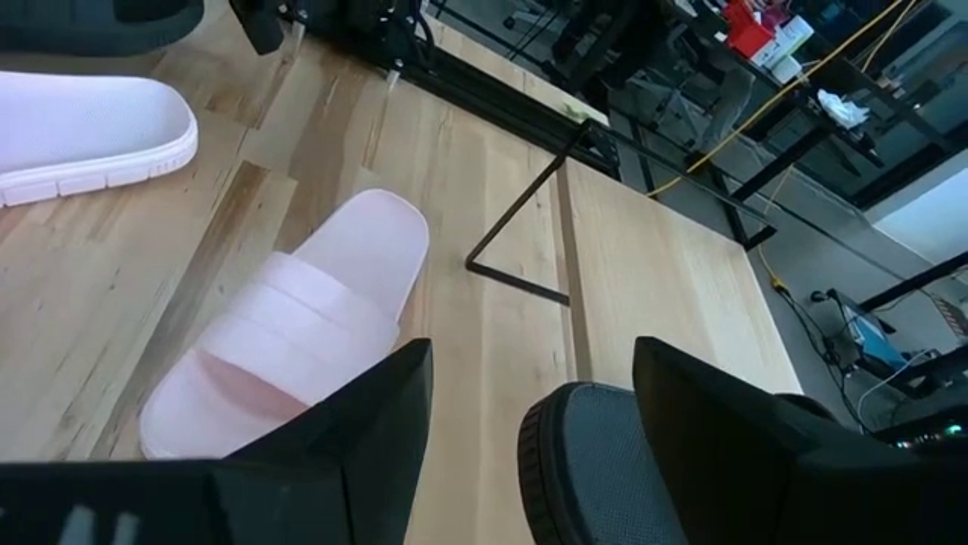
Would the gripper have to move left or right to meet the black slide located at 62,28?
Left.
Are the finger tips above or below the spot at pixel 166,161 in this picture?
Below.
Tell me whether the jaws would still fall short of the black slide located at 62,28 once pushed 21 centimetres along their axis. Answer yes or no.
Yes.
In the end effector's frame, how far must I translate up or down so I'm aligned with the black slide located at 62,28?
Up by 9.7 centimetres.
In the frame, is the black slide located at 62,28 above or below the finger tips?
Above.
